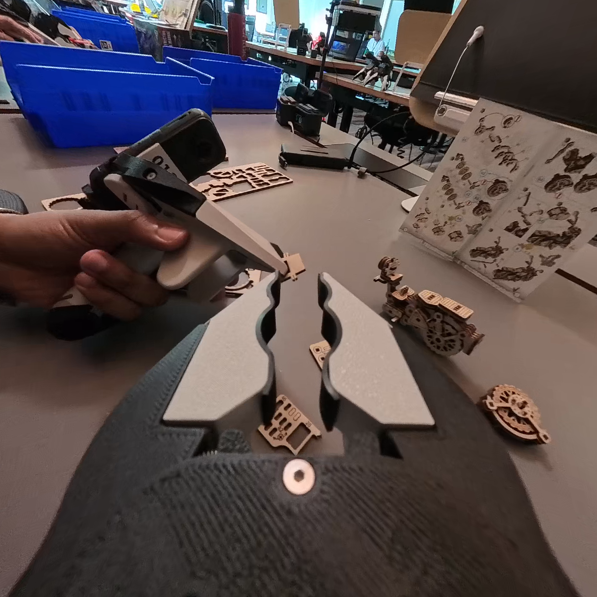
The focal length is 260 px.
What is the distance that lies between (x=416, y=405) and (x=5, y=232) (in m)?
0.237

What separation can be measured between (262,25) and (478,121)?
5936 millimetres

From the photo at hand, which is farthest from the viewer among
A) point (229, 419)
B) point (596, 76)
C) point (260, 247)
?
point (596, 76)

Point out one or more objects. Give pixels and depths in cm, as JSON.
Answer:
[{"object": "part-built wooden motorcycle", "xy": [430, 315], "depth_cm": 22.7}, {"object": "grey table", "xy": [326, 221], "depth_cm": 37.7}, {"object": "separate wooden wheel assembly", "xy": [514, 413], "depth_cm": 18.7}, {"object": "instruction sheet", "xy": [514, 201], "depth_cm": 29.6}]

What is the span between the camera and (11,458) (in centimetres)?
14.6

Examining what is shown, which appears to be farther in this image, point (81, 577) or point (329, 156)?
point (329, 156)

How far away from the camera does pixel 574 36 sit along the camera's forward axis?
0.261 meters

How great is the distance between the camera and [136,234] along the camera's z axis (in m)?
0.160

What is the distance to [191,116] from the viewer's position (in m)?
0.215

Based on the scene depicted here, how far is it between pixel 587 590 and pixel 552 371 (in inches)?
6.21

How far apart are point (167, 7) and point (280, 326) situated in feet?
4.654

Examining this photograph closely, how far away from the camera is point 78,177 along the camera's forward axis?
0.366 metres

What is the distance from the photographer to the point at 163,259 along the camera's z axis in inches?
6.49

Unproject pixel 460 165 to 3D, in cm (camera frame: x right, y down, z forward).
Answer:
(19.8, -16.2, 31.3)

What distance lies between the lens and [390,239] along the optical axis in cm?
36.6

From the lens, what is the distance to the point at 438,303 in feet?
0.713

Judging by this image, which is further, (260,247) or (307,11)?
(307,11)

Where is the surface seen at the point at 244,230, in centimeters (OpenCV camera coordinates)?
(-3.3, -4.1, 15.8)
